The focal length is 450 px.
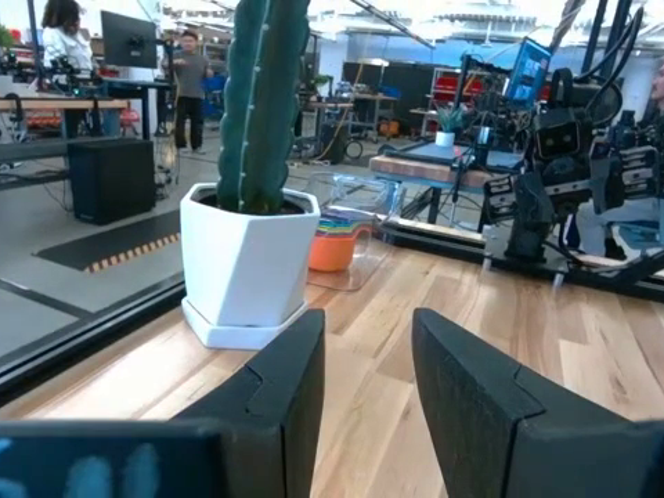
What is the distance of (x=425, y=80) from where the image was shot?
4.724m

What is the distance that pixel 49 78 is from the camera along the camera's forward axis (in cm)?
345.2

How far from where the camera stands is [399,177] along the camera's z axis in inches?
72.45

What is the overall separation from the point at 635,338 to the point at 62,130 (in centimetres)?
393.3

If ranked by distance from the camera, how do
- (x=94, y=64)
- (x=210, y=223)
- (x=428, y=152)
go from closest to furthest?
(x=210, y=223), (x=428, y=152), (x=94, y=64)

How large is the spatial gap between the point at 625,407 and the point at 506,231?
461 mm

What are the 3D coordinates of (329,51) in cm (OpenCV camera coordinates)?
(-2.3, -217.8, 495.8)

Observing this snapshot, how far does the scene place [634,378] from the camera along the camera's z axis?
453mm

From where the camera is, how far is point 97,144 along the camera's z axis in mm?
3265

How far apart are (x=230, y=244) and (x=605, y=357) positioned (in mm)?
419

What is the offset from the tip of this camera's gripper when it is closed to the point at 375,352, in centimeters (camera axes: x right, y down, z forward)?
(3.4, 8.6, 34.9)

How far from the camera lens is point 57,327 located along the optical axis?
2.035 m

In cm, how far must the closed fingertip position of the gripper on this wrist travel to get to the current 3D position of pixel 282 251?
30.7

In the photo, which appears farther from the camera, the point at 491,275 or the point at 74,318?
the point at 74,318

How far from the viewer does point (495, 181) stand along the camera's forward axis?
564 mm

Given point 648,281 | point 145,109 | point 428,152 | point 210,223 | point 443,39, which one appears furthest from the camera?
point 443,39

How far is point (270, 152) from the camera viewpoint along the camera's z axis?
40.4 cm

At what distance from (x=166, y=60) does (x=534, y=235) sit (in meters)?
4.710

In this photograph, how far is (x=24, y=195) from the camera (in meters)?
3.879

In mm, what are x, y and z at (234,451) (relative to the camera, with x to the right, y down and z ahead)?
(-8, 17, 38)

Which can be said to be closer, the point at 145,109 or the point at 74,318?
the point at 74,318

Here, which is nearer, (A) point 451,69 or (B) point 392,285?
(B) point 392,285

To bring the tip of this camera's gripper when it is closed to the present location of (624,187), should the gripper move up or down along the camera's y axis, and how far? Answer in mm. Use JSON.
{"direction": "up", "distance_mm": 90}

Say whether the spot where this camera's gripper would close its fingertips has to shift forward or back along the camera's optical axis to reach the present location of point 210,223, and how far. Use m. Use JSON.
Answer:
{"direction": "forward", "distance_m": 0.286}

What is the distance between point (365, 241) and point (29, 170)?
13.813 feet

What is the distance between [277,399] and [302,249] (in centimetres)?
36.2

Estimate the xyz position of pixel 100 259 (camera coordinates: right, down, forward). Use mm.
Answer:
(-1432, 64, 2761)
